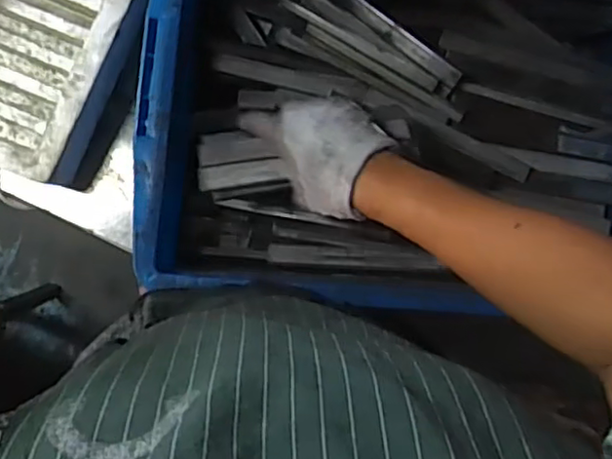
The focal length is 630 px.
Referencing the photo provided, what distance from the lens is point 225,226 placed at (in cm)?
65.6

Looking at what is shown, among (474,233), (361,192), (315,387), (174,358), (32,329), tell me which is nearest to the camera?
(315,387)

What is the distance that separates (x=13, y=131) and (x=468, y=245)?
1.549ft

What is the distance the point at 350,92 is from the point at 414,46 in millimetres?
81

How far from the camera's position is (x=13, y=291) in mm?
1240

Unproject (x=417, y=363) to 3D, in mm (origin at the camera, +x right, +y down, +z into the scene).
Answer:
(51, 61, 309)

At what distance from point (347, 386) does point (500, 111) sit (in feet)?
1.443

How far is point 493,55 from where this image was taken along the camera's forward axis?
24.70 inches

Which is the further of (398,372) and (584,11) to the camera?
(584,11)

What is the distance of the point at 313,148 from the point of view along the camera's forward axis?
494 millimetres

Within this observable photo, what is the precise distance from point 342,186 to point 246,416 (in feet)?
0.840

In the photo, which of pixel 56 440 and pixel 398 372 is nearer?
pixel 56 440

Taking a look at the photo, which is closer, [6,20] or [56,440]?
[56,440]

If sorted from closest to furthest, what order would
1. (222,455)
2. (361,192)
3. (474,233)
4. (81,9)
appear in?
(222,455)
(474,233)
(361,192)
(81,9)

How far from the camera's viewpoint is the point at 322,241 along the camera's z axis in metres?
0.620

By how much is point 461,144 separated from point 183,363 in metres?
0.418

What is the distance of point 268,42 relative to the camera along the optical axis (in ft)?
2.124

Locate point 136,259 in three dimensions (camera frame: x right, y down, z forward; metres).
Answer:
(-0.139, 0.024, 0.512)

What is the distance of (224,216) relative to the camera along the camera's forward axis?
659 millimetres

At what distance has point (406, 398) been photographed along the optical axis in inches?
10.65

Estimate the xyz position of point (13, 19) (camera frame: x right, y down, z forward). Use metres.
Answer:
(-0.305, -0.219, 0.618)

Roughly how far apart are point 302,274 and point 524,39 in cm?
31.6

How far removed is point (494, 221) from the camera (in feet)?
1.404
